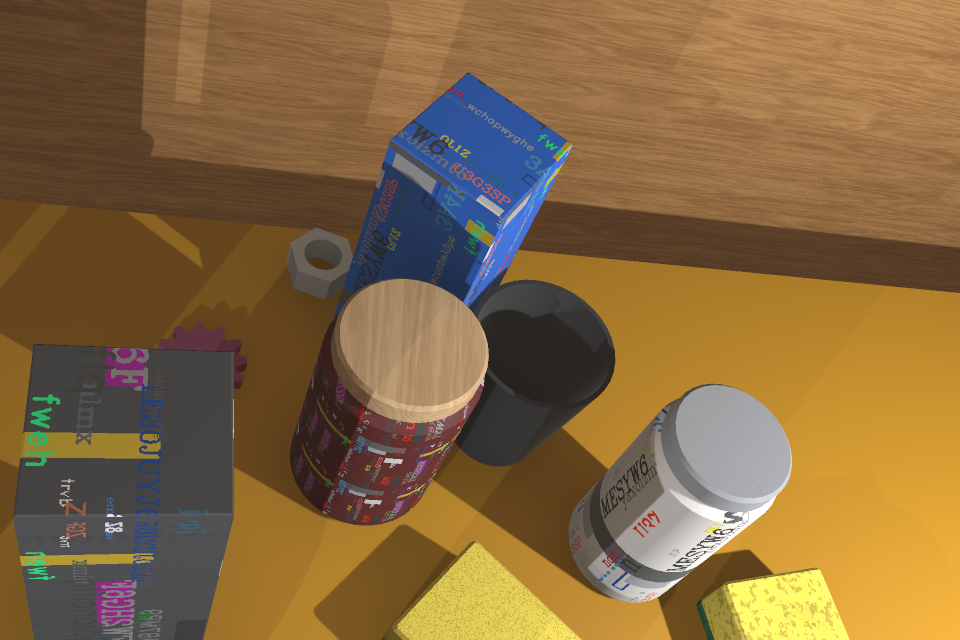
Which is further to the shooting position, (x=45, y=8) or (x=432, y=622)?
(x=45, y=8)

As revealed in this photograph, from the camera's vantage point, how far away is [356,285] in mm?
600

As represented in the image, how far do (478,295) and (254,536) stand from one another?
18.5cm

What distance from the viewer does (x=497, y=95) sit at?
1.800 feet

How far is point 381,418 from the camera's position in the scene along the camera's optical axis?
0.501 metres

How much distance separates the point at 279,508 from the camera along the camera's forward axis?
1.934ft

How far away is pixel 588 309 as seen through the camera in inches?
23.95

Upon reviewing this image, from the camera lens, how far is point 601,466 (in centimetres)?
66.9

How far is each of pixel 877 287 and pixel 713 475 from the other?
407mm

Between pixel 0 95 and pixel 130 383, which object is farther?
pixel 0 95

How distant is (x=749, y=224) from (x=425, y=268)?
0.570 m

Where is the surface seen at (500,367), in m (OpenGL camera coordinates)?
(0.013, -0.030, -0.663)

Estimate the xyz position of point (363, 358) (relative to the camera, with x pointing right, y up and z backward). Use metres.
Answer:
(-0.056, -0.019, -0.497)

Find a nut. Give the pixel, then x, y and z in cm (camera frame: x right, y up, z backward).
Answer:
(323,250), at (-10.4, 4.6, -68.9)

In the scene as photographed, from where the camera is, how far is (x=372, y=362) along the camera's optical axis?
497 millimetres

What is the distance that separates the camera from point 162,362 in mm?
387

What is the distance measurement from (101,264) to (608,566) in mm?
360

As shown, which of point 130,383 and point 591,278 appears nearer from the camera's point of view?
point 130,383
